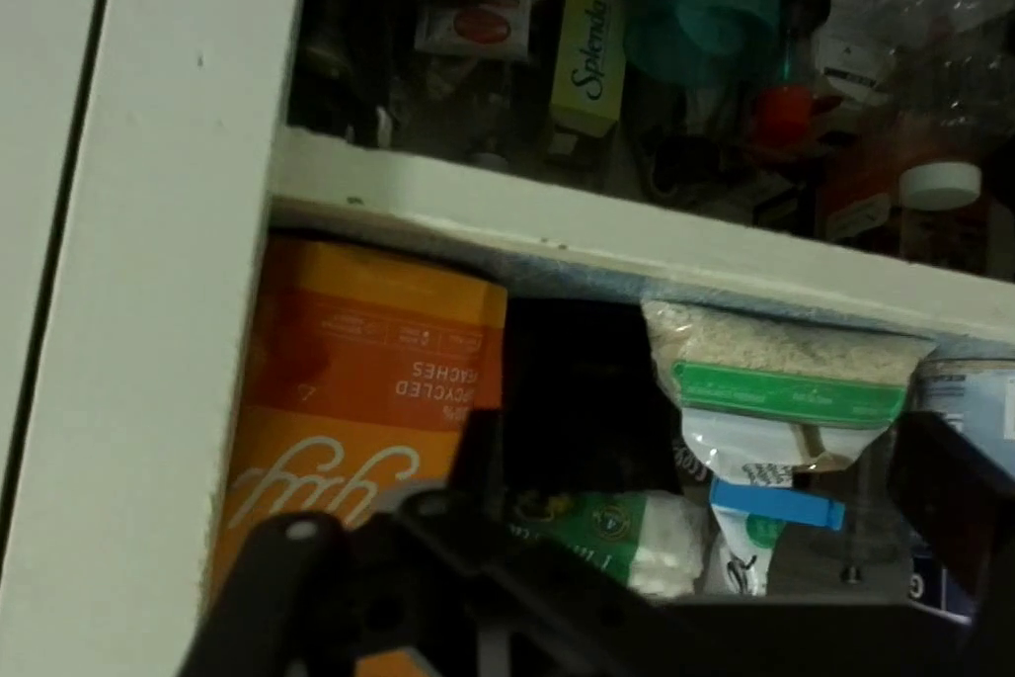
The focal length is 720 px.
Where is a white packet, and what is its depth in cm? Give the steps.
Location: (480, 31)
Opposite edges: (416, 30), (529, 30)
Span in the image = 529 - 416 = 113 px
True span: about 6.8 cm
Depth = focal length * true span / span in the image = 720 * 6.8 / 113 = 43.3 cm
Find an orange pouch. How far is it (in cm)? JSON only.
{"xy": [379, 327], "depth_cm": 26.4}
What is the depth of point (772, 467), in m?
0.333
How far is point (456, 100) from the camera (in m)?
0.500
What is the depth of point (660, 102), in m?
0.487
